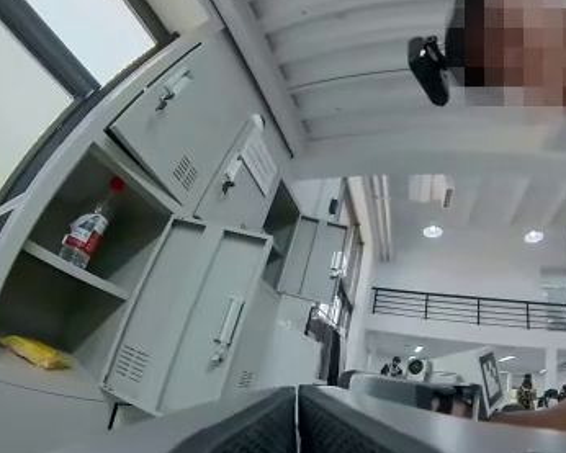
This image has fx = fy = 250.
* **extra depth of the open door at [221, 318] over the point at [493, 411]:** 31.9 cm.
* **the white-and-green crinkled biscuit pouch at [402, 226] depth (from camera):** No white-and-green crinkled biscuit pouch visible.
